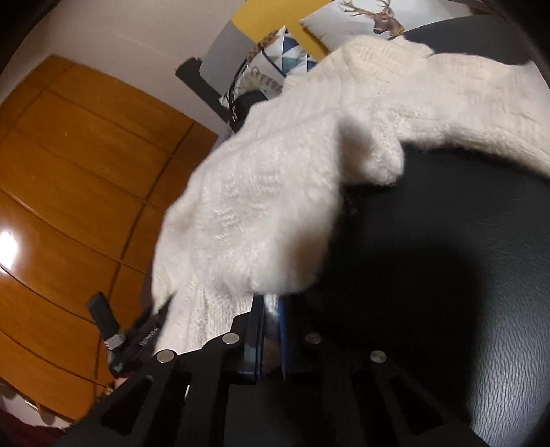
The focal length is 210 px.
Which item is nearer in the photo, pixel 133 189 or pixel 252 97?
pixel 252 97

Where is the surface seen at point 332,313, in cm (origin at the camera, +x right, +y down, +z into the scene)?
(3.5, 4.3, 11.3)

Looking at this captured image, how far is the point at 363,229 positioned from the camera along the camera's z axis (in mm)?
120

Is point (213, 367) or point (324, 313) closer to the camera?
point (213, 367)

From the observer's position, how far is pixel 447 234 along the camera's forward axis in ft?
0.26

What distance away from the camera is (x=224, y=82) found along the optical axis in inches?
32.65

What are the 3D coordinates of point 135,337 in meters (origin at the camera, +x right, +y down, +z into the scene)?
(-0.173, 0.123, 0.203)

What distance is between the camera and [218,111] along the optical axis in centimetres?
108.7

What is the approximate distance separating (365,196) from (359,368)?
0.11 meters

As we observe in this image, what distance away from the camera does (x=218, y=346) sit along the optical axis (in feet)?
0.24

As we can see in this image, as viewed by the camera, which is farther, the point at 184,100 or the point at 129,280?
the point at 184,100

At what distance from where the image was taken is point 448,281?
0.07 m

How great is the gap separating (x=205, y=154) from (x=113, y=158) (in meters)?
0.71

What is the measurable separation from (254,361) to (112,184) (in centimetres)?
139.3

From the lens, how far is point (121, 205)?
40.27 inches

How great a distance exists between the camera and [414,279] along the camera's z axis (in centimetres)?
8.4

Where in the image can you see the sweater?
(275, 193)

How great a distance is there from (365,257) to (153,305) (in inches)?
13.12
